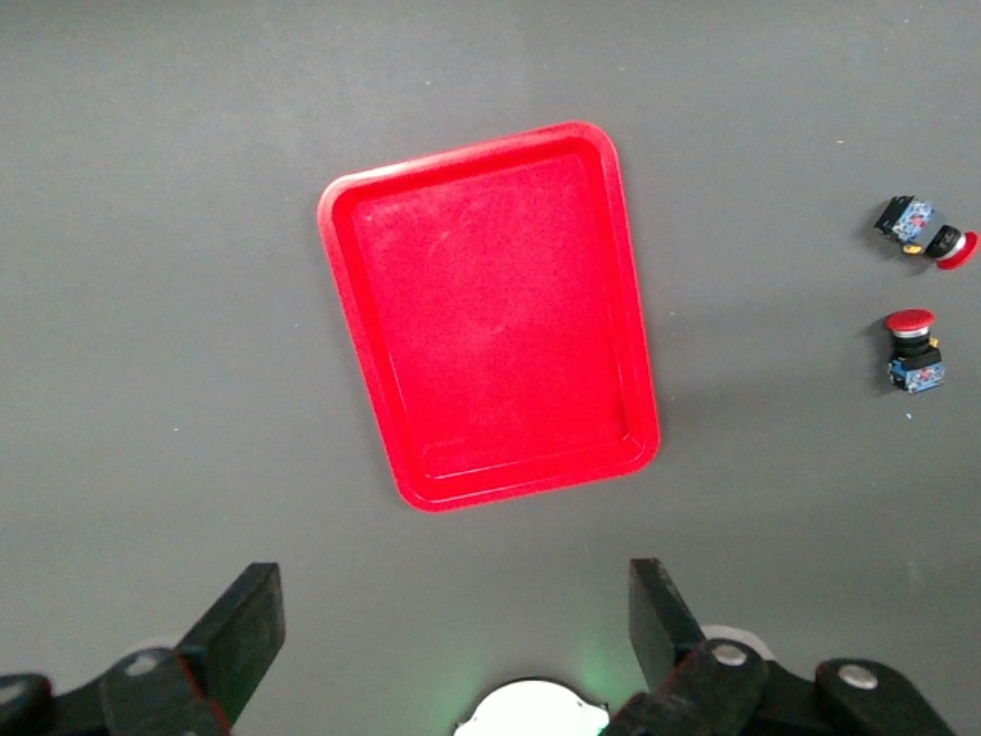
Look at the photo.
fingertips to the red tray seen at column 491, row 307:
422 mm
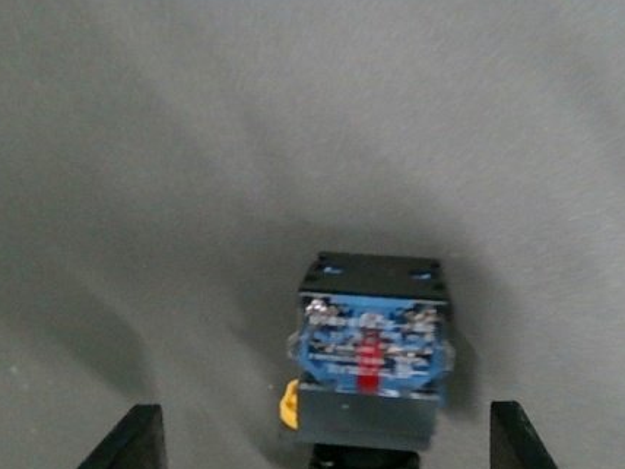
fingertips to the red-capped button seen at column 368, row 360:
52 mm
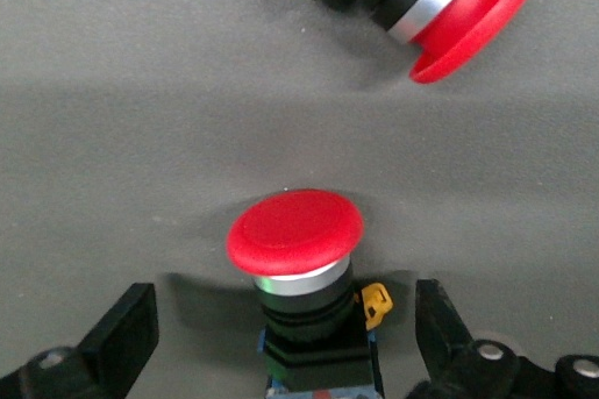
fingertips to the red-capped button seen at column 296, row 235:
59 mm
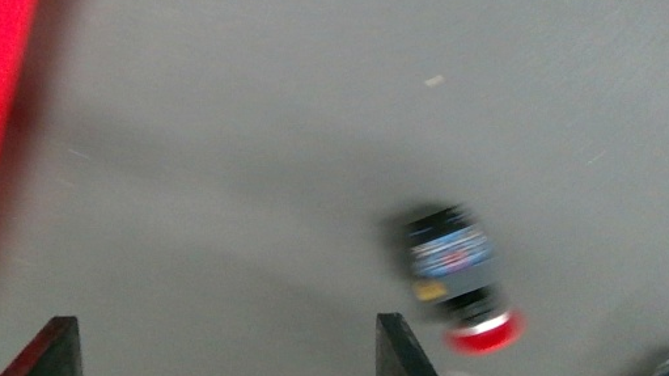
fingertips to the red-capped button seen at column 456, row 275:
162 mm
